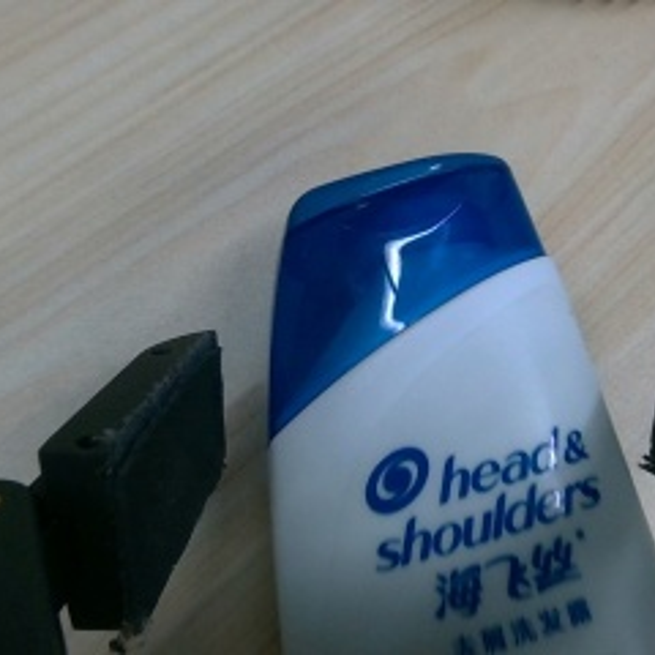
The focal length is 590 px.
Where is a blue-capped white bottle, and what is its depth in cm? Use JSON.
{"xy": [465, 541], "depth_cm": 7.9}
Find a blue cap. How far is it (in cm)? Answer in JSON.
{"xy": [413, 227], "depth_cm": 9.0}
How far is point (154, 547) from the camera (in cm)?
6.9
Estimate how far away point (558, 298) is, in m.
0.093
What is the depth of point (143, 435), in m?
0.068
